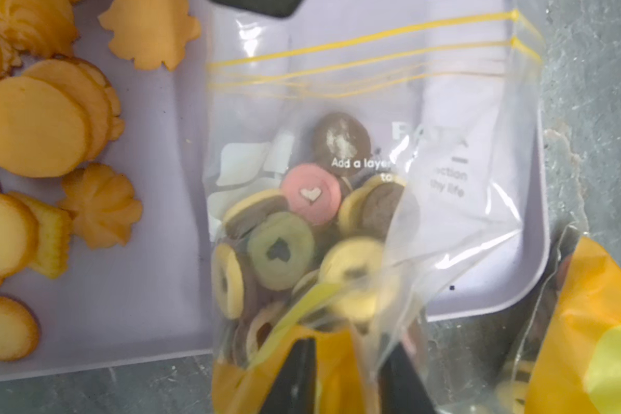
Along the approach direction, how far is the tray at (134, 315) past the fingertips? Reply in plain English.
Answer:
Roughly 7.8 cm.
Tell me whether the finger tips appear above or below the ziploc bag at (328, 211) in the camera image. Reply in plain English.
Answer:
In the camera image, the finger tips are below the ziploc bag at (328, 211).
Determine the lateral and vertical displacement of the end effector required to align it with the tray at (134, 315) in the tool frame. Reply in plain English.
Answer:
It's 12.1 cm to the left and 7.6 cm down in the gripper's frame.
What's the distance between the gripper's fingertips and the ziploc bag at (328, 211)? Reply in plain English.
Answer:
Close to 6.7 cm.
